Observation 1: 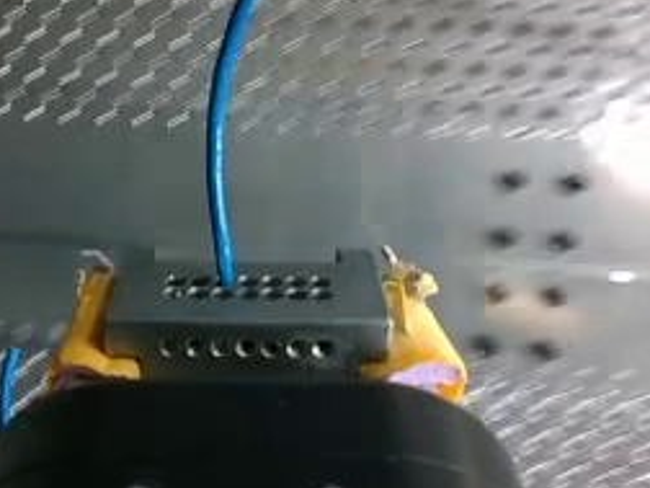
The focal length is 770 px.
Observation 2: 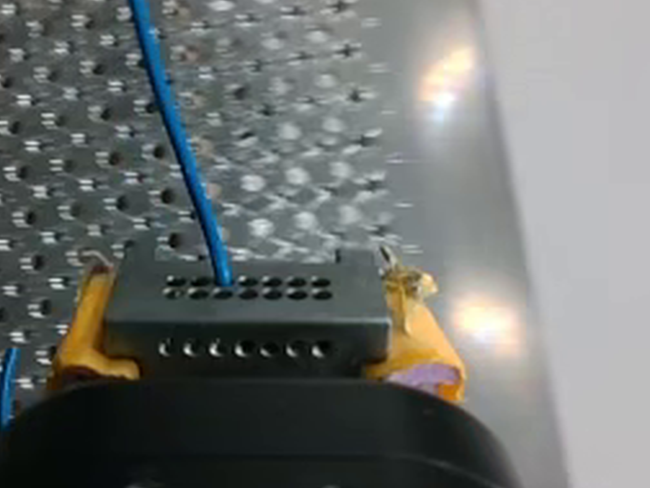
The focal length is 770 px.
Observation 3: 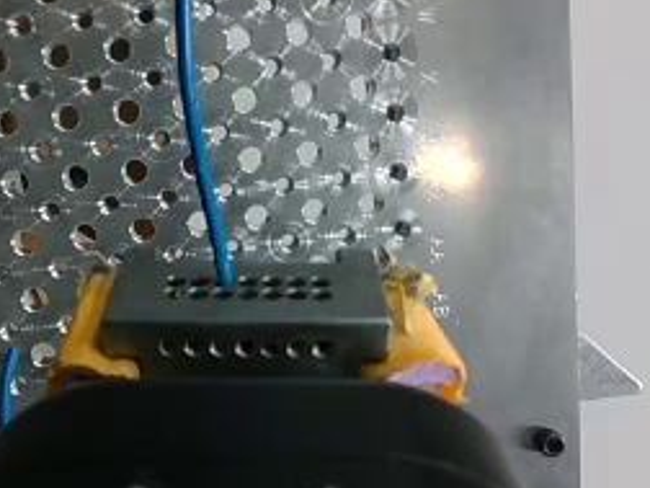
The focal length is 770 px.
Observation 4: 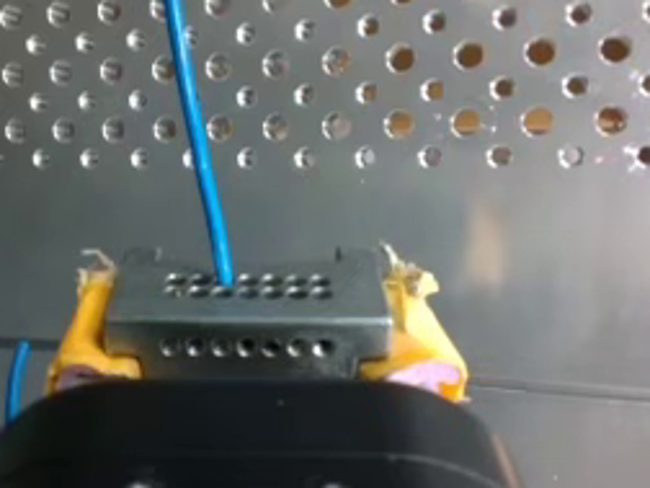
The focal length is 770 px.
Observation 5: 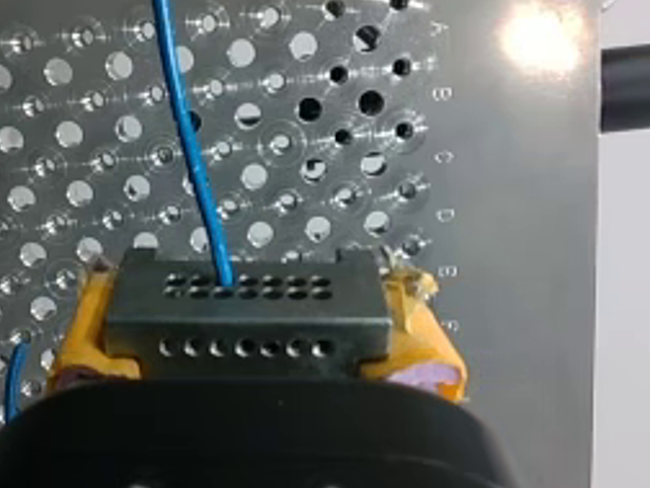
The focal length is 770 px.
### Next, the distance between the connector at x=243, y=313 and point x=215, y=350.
The direct distance between the connector at x=243, y=313 and point x=215, y=350 works out to 0.7 cm.

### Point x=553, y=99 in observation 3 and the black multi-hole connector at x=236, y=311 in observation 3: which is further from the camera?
Ranking point x=553, y=99 in observation 3 and the black multi-hole connector at x=236, y=311 in observation 3 by depth, the farther comes out as point x=553, y=99 in observation 3.

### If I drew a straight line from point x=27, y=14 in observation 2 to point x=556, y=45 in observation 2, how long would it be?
Point x=27, y=14 in observation 2 and point x=556, y=45 in observation 2 sit about 24.4 cm from each other.

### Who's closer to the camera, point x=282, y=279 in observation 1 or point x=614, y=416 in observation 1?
Out of point x=282, y=279 in observation 1 and point x=614, y=416 in observation 1, closest to the camera is point x=282, y=279 in observation 1.

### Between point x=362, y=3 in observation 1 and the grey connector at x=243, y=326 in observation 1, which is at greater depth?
Of point x=362, y=3 in observation 1 and the grey connector at x=243, y=326 in observation 1, the one sitting further away is point x=362, y=3 in observation 1.

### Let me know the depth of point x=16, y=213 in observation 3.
The range from the camera to point x=16, y=213 in observation 3 is 26.9 cm.

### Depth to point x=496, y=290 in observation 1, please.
The camera is separated from point x=496, y=290 in observation 1 by 44.1 cm.

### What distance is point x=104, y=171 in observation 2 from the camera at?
The camera's distance to point x=104, y=171 in observation 2 comes out to 34.1 cm.

